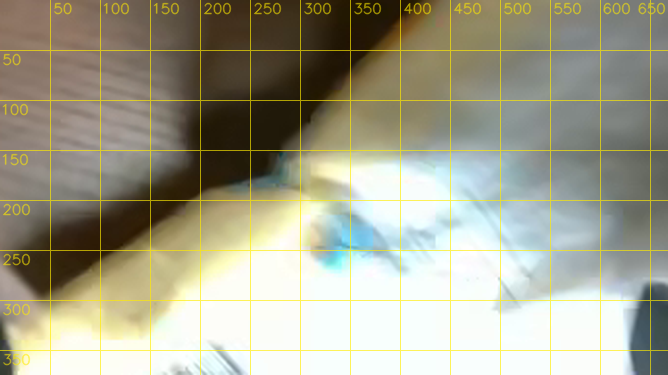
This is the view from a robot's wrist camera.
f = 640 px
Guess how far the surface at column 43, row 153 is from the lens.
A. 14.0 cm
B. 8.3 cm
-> A
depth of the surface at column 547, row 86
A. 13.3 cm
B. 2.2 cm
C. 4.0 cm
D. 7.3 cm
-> A
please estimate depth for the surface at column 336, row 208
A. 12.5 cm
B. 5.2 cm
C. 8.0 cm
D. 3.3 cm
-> A
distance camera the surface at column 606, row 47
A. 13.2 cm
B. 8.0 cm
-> A
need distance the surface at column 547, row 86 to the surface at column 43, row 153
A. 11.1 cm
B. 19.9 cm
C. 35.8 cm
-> A
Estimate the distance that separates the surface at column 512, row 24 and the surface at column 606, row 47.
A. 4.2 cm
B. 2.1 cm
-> B
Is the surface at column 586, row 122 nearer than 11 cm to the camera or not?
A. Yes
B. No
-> B
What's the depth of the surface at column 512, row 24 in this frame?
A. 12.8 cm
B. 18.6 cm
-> A
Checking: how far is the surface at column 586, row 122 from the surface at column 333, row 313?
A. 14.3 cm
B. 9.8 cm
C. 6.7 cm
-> C
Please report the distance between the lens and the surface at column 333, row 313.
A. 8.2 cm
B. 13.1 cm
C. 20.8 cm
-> B
